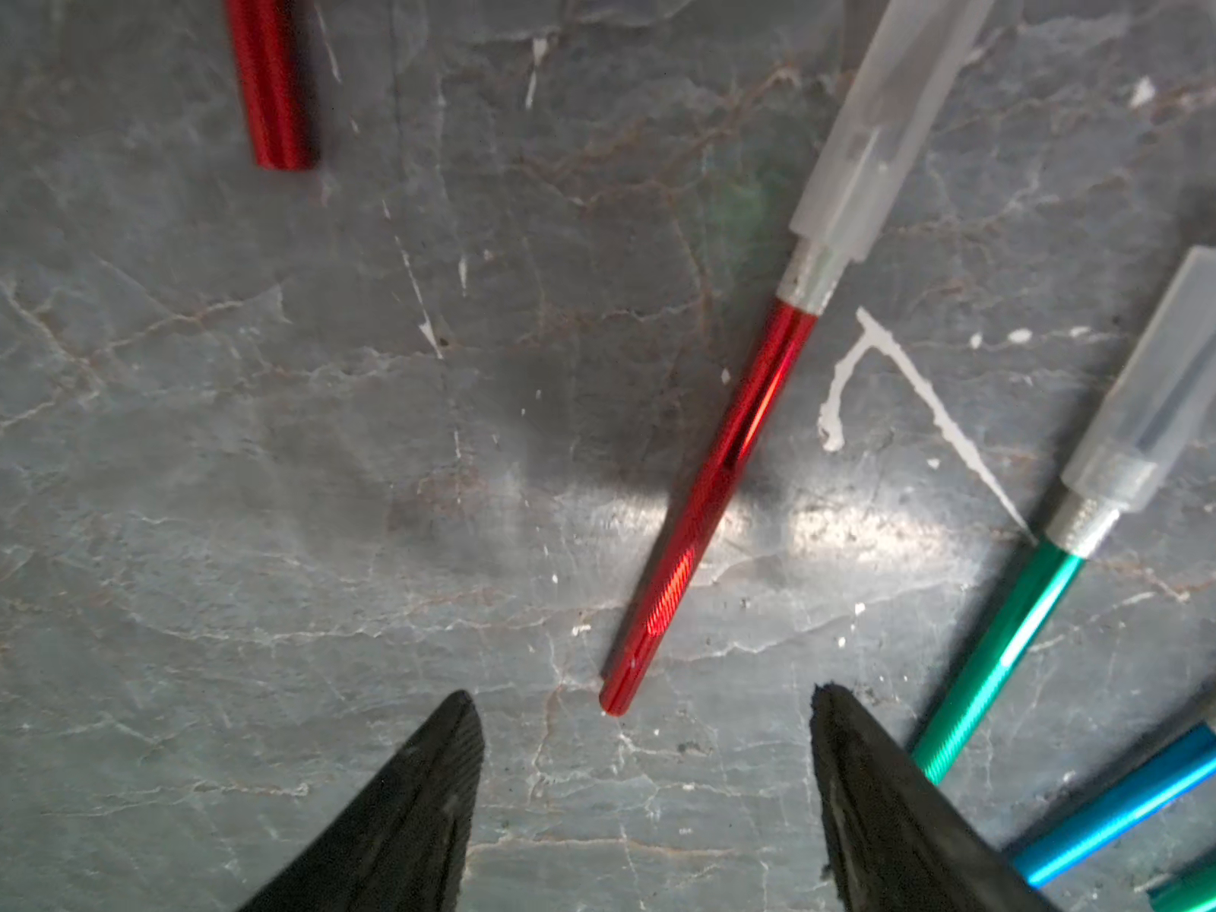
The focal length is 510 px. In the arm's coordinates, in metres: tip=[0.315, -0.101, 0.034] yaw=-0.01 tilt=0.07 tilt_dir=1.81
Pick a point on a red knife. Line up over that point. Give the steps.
Red knife: pixel (707, 505)
Spot straight below the gripper: (649, 653)
Gap right in the picture ≈ 0.011 m
Gap up in the picture ≈ 0.035 m
Picture right, in the arm's axes = (cos(yaw), sin(yaw)) = (cos(-0.01), sin(-0.01)) = (1.000, -0.010)
Picture up, in the arm's axes = (-sin(yaw), cos(yaw)) = (0.010, 1.000)
Move = gap right · picture right + gap up · picture up = 0.011 · (1.000, -0.010) + 0.035 · (0.010, 1.000) = (0.011, 0.035) m
Goal = tip + move = (0.315, -0.101) + (0.011, 0.035) = (0.326, -0.066) m
Length of the move = √(0.011² + 0.035²) = 0.037 m
Lined up already (within 0.02 m)? 0.037 ≥ 0.02, so no
